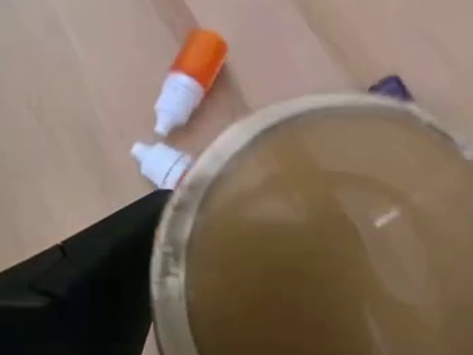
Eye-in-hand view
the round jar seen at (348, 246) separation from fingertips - 1.6 in
